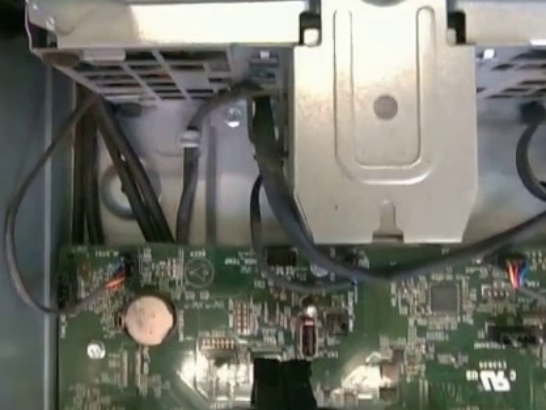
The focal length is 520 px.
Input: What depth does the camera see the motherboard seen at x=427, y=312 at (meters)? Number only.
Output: 0.223
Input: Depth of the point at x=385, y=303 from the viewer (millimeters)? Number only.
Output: 222
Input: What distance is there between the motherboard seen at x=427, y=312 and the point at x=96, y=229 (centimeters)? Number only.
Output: 14.7
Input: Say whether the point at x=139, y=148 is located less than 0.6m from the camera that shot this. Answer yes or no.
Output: yes
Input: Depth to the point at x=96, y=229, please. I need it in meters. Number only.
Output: 0.228
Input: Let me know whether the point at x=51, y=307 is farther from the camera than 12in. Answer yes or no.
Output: no
